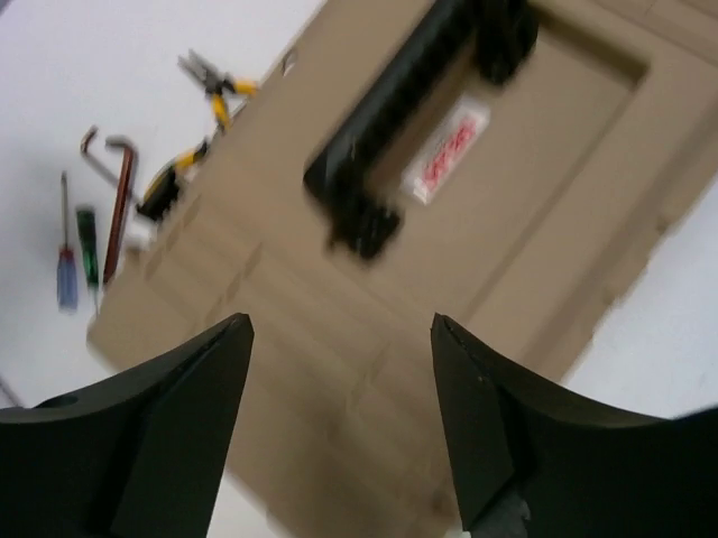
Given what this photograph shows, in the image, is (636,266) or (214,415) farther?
(636,266)

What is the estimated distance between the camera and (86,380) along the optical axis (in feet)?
1.624

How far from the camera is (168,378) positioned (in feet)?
0.295

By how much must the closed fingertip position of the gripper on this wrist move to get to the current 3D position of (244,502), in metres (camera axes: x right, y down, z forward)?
(-0.110, 0.212, 0.289)

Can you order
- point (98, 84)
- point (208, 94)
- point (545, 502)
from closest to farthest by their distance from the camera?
point (545, 502) < point (208, 94) < point (98, 84)

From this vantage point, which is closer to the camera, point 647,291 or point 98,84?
point 647,291

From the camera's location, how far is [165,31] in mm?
538

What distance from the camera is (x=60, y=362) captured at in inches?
19.91

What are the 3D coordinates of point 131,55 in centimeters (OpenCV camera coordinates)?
(-28.5, -27.6, 54.4)

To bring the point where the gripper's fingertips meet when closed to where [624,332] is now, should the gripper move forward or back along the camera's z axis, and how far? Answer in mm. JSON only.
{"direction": "forward", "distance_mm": 237}

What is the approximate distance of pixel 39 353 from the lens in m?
0.513

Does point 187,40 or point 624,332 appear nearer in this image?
point 624,332

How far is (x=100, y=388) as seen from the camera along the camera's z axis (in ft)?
0.280

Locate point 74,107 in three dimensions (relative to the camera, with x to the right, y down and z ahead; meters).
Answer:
(-0.362, -0.215, 0.553)

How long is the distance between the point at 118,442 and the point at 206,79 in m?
0.527

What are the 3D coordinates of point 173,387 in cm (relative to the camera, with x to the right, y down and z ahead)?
(-3.8, 2.3, 9.0)

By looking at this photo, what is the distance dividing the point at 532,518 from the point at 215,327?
3.63 inches

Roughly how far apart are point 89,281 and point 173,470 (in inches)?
19.78

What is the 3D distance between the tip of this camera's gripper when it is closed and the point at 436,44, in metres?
0.149

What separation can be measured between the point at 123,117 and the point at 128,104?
0.016 m

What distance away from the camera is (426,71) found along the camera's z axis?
0.212 metres

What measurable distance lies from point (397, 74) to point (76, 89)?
534mm

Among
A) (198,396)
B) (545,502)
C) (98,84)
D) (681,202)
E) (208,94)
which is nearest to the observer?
(545,502)

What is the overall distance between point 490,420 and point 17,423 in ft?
0.255

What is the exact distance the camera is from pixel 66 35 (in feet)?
1.877

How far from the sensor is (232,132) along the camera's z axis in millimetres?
258

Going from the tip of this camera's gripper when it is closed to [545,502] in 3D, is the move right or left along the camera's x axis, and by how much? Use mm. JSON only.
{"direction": "right", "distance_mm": 34}
